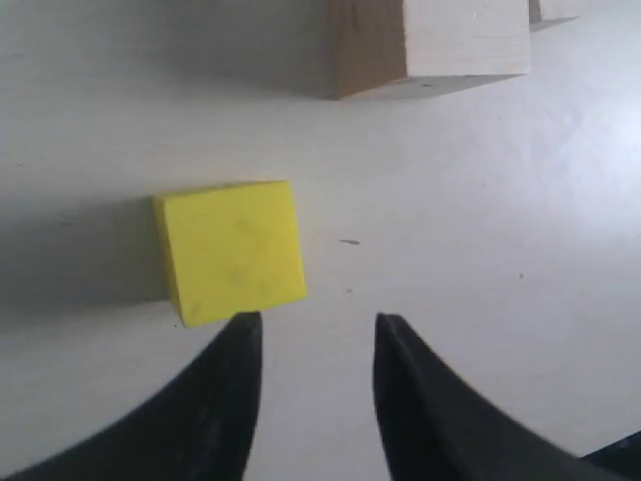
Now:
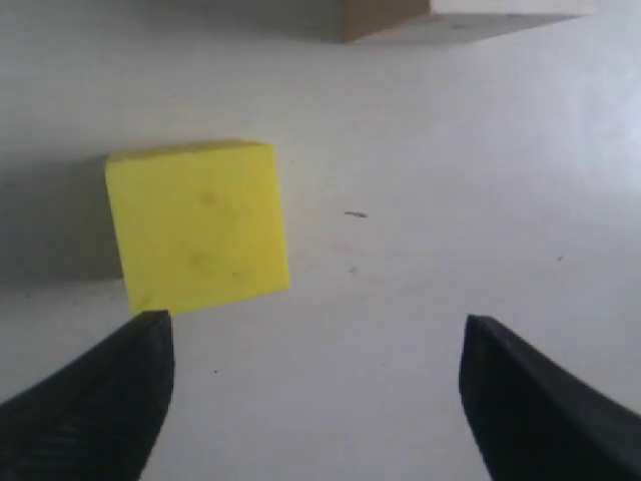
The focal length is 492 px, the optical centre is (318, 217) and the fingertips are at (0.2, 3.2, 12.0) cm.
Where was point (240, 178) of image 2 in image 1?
[267, 208]
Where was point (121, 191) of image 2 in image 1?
[178, 220]
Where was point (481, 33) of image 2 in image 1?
[445, 89]
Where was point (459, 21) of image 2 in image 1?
[428, 81]
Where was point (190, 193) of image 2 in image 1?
[230, 221]
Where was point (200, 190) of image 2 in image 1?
[237, 219]
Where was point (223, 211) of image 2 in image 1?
[255, 235]
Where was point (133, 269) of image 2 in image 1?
[186, 284]
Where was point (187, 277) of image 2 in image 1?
[229, 288]
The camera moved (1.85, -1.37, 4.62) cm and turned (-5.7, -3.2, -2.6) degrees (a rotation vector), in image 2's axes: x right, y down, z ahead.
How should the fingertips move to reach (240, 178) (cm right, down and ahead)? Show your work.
In image 1: (267, 208)
Lens distortion: small
Corrected for the turn = (267, 208) rotated by (5.7, 3.2, 2.6) degrees = (296, 157)
Parallax in x = 296 - 240 = 56 px
Pixels from centre = 296 - 318 = -22 px
Depth = (focal length * move right - pixels from centre * move ahead) / parallax = (492 * 1.85 - (-22) * 4.62) / 56 = (910.2 - (-101.64)) / 56 = 1011.84 / 56 = 18.1 cm
Right of the camera = (x - centre x) * depth / focal length = (240 - 318) * 18.1 / 492 = -2.9 cm
Down from the camera = (y - centre y) * depth / focal length = (178 - 217) * 18.1 / 492 = -1.4 cm
From the fingertips = (right, down, depth) - fingertips = (-2.9, -1.4, 18.1) - (0.2, 3.2, 12.0) = (-3.1, -4.6, 6.1) cm
Between the fingers? no
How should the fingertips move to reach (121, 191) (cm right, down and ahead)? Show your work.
In image 1: (178, 220)
Lens distortion: small
Corrected for the turn = (178, 220) rotated by (5.7, 3.2, 2.6) degrees = (208, 166)
Parallax in x = 208 - 121 = 87 px
Pixels from centre = 208 - 318 = -110 px
Depth = (focal length * move right - pixels from centre * move ahead) / parallax = (492 * 1.85 - (-110) * 4.62) / 87 = (910.2 - (-508.2)) / 87 = 1418.4 / 87 = 16.3 cm
Right of the camera = (x - centre x) * depth / focal length = (121 - 318) * 16.3 / 492 = -6.5 cm
Down from the camera = (y - centre y) * depth / focal length = (191 - 217) * 16.3 / 492 = -0.9 cm
From the fingertips = (right, down, depth) - fingertips = (-6.5, -0.9, 16.3) - (0.2, 3.2, 12.0) = (-6.7, -4.1, 4.3) cm
Between the fingers? no
